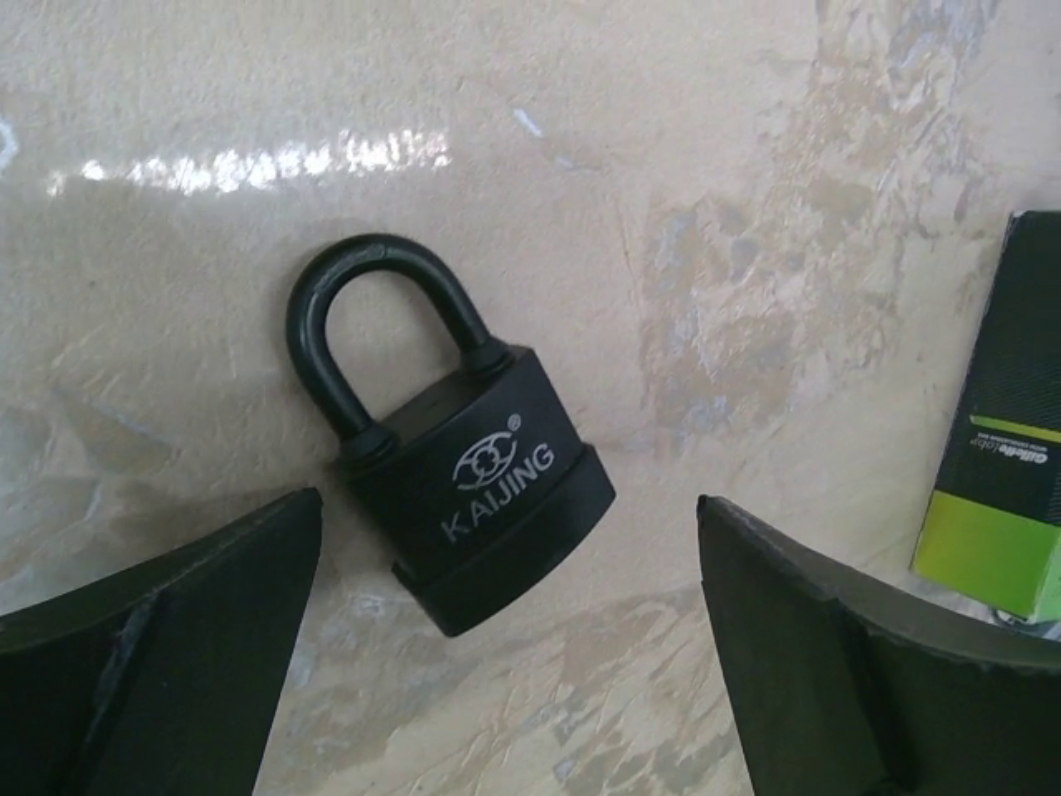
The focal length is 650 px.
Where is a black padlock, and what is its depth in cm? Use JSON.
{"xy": [481, 481], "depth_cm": 14.5}
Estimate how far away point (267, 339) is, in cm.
14.0
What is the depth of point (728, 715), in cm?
26.2
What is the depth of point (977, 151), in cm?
27.7
